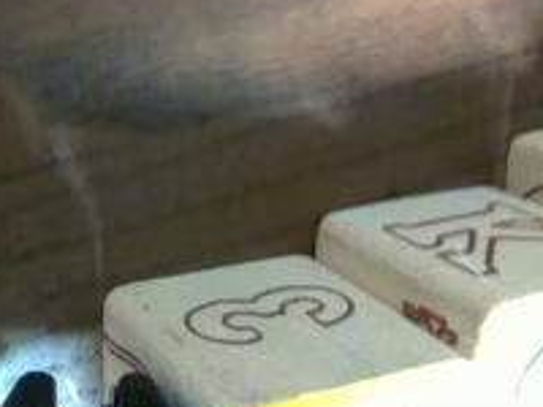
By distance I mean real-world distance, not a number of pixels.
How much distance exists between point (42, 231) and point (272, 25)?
3.8 centimetres

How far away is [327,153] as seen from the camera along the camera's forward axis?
0.12m

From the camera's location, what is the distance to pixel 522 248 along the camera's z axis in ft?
0.36

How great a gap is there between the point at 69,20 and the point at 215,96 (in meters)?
0.02

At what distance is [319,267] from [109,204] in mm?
27

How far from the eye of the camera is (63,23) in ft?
0.31

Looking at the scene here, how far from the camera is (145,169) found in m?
0.11

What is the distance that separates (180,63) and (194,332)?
0.03 m

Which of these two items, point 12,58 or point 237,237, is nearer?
point 12,58

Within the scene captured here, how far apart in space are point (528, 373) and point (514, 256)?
0.044 ft

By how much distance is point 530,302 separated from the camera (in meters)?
0.10

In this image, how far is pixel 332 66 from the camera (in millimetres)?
115

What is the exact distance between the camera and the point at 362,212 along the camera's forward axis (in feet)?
0.40

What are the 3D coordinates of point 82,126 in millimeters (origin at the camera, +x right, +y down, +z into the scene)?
(-22, -9, 100)

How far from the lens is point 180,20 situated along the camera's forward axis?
102mm

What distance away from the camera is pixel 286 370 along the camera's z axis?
91 mm

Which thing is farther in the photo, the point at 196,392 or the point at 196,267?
the point at 196,267

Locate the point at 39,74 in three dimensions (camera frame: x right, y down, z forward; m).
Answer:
(-0.026, -0.014, 0.095)

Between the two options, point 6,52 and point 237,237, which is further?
point 237,237

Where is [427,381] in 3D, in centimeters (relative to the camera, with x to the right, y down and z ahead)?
(1.5, 1.7, 9.5)
